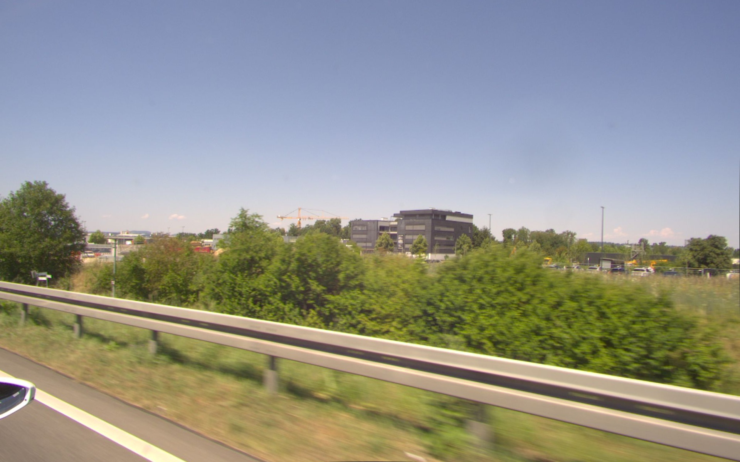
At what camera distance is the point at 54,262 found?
103 ft

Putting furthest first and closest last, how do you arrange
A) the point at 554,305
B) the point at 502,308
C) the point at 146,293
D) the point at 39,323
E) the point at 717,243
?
the point at 717,243, the point at 146,293, the point at 502,308, the point at 554,305, the point at 39,323

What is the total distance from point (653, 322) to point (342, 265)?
36.2ft

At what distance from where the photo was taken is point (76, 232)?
31.5 metres

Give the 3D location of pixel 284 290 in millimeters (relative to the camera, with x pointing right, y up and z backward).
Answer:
(-4034, -2360, -17690)

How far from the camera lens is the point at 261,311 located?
18034 mm

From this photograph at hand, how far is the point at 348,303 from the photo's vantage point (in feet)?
52.4

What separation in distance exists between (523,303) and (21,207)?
3751cm

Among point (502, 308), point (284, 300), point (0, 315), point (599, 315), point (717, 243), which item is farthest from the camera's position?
point (717, 243)

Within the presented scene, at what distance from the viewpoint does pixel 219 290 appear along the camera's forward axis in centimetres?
1993

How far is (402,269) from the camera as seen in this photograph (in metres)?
15.6

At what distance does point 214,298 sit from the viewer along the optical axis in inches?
807

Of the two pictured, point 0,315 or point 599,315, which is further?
point 599,315

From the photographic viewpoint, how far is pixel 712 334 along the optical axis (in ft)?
33.4

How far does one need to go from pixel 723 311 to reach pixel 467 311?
13002 millimetres

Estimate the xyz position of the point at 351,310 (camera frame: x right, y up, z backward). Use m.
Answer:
(-0.81, -2.96, -16.06)

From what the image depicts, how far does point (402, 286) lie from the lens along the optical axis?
1517 cm

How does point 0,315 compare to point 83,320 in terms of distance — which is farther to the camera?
point 0,315

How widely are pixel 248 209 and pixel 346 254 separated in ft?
22.6

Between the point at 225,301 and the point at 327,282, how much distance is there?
6.52 m

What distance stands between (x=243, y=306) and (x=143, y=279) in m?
7.99

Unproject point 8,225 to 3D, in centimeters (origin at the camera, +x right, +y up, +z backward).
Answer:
(-2942, 97, -3077)
